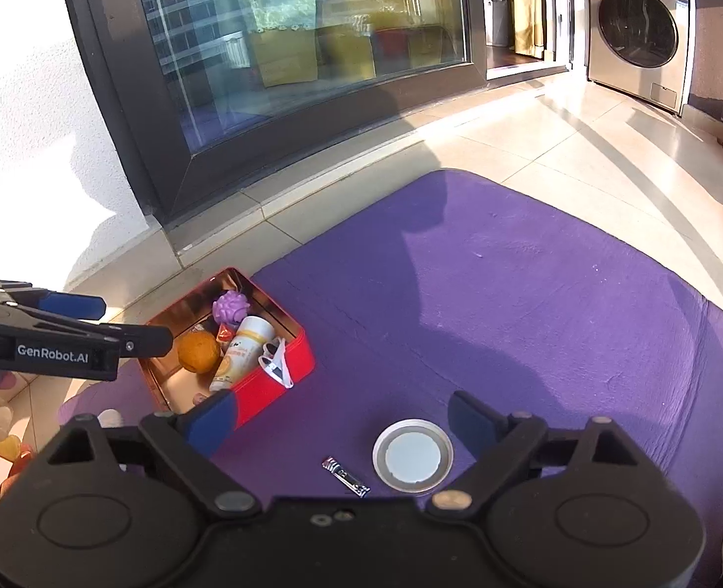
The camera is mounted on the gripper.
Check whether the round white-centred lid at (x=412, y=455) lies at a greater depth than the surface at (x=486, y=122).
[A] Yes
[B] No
[B] No

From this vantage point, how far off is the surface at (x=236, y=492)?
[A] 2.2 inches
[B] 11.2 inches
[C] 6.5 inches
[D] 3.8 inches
[A] 2.2 inches

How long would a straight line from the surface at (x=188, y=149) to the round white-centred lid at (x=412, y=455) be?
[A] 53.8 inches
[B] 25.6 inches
[B] 25.6 inches

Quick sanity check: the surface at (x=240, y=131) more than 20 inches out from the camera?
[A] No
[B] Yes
[B] Yes

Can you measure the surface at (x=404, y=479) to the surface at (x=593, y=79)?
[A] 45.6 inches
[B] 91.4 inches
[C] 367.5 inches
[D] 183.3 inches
[B] 91.4 inches

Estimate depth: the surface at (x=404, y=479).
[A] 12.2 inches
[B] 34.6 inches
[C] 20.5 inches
[A] 12.2 inches

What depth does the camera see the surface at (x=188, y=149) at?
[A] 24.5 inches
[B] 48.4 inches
[A] 24.5 inches

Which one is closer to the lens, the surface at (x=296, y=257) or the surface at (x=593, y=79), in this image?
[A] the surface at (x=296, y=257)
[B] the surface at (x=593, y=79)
[A] the surface at (x=296, y=257)

